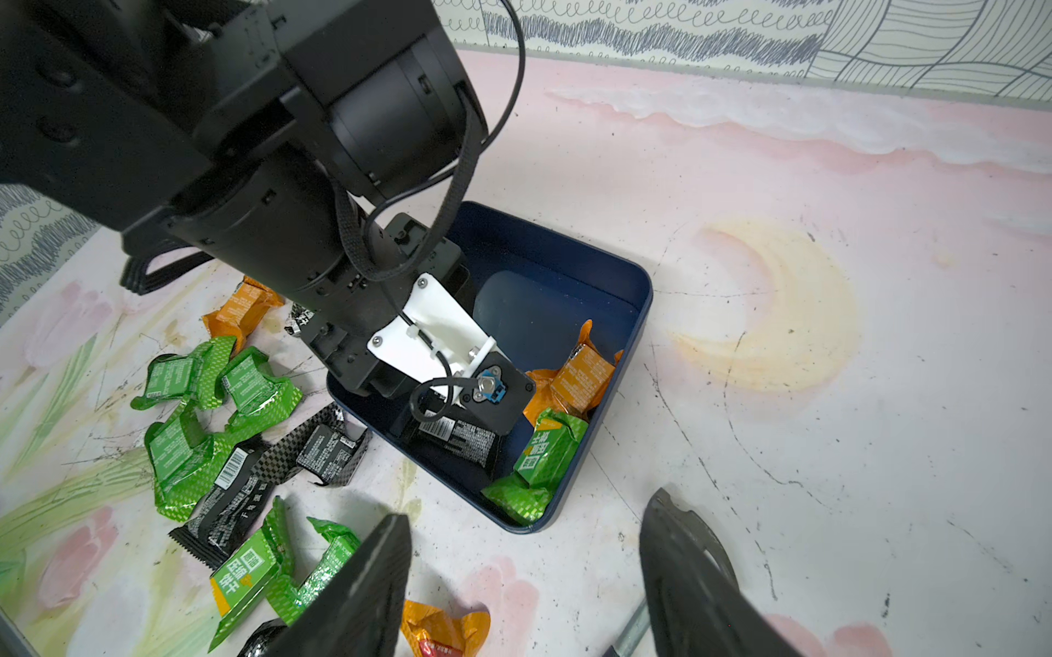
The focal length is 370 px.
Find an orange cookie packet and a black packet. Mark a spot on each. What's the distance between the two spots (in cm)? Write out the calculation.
Orange cookie packet: at (571, 388), depth ≈ 27.2 cm
Black packet: at (228, 509), depth ≈ 27.5 cm
Gap in the image plane ≈ 27.0 cm
Depth gap = 27.5 − 27.2 = 0.3 cm
Distance = √(gap in the image plane² + depth gap²) = √(27.0² + 0.3²) = 27.0 cm
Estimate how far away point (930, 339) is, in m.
0.27
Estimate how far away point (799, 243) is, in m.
0.32
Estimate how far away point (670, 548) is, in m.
0.08
